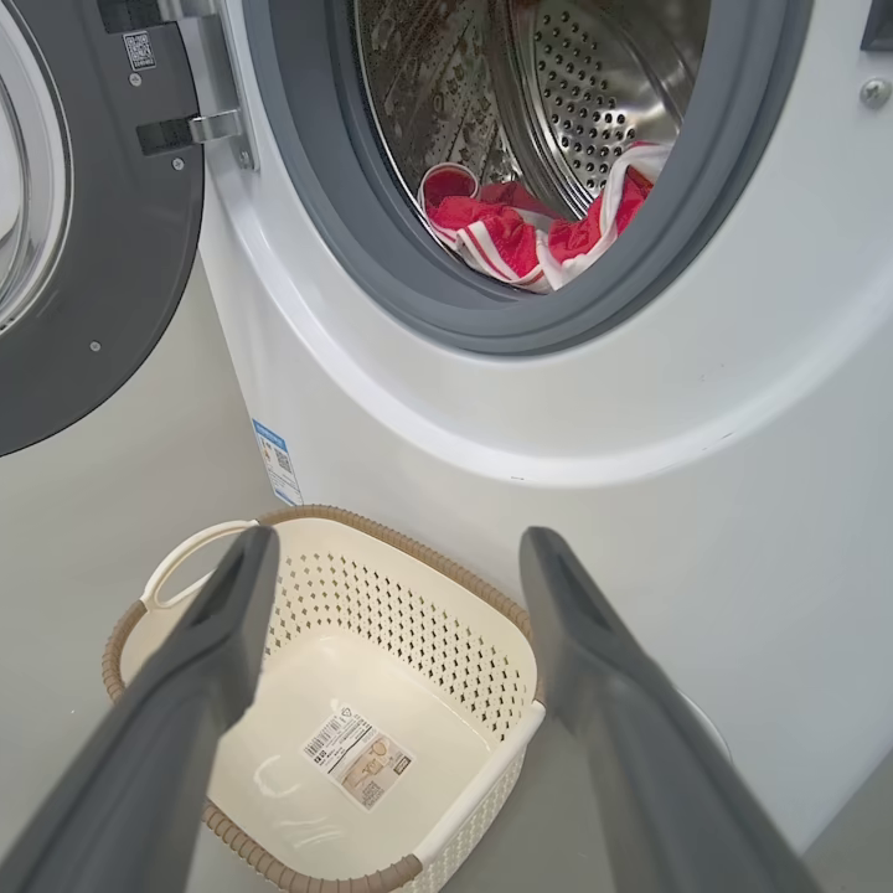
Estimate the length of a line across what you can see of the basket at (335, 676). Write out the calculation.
Physical size ~ 22.4 cm
Endpoints: (222, 840), (426, 548)
Apparent size = sqrt((426 - 222)**2 + (840 - 548)**2) = 356 px
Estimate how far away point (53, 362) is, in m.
0.447
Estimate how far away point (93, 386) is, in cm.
47.2
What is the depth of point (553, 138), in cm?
53.8
